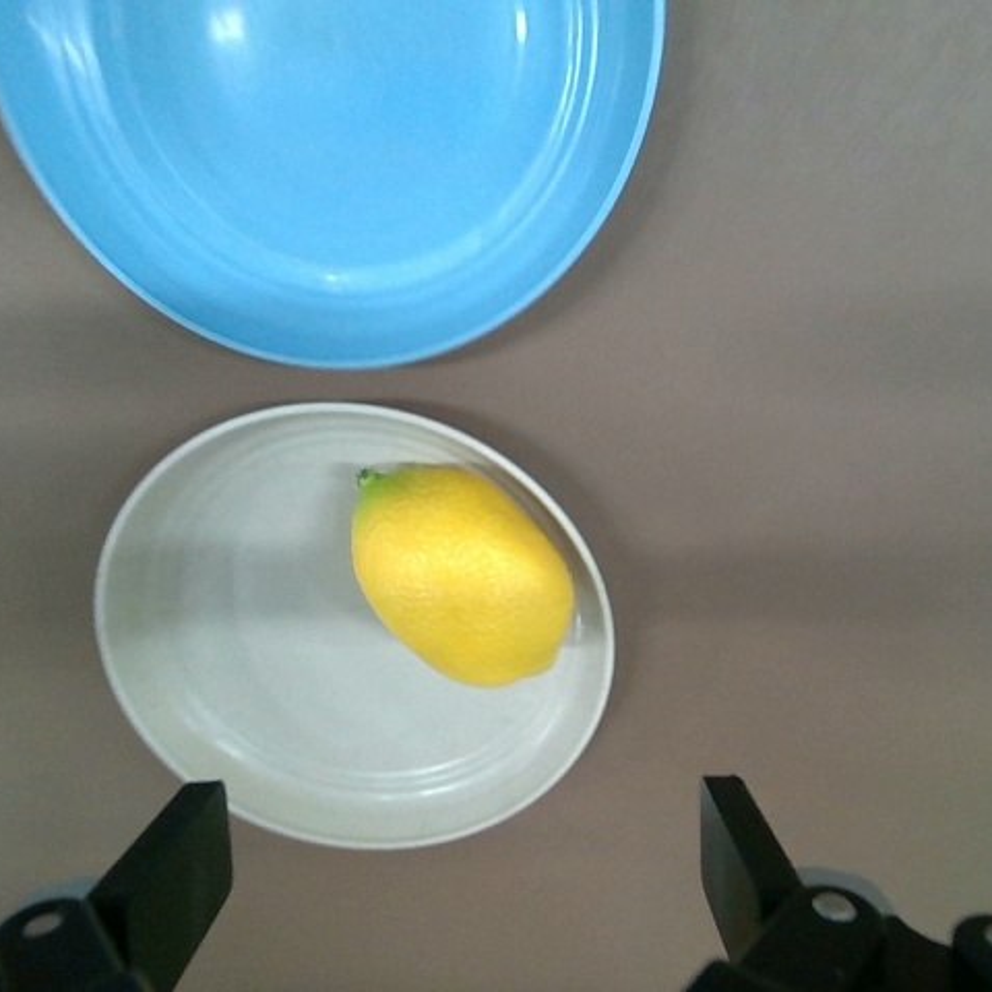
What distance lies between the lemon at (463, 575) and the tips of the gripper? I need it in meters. 0.102 m
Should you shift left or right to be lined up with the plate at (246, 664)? Left
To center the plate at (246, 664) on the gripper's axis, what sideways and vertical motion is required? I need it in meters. 0.101 m left / 0.029 m down
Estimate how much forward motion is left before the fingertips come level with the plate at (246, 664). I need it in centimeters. 16.8 cm
